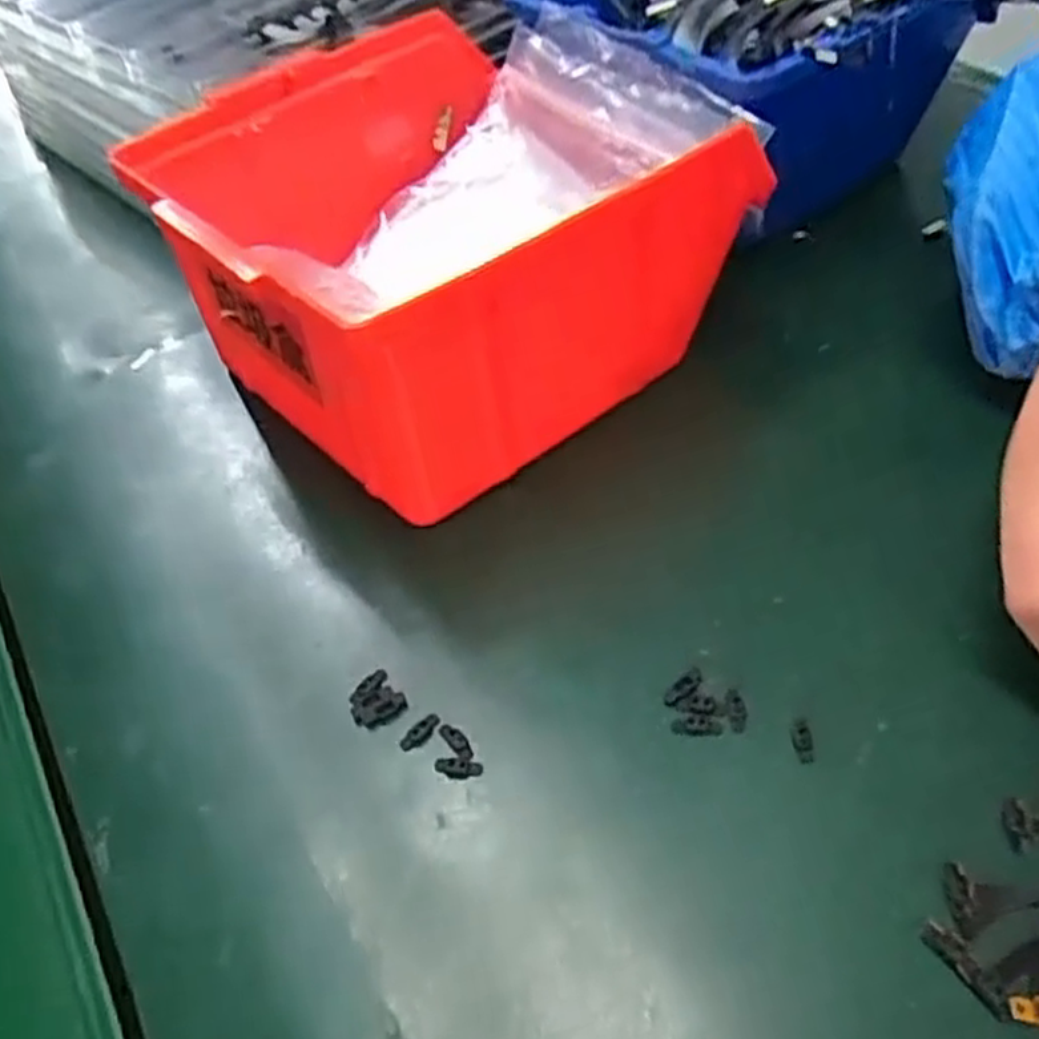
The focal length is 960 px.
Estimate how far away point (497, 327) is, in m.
0.24
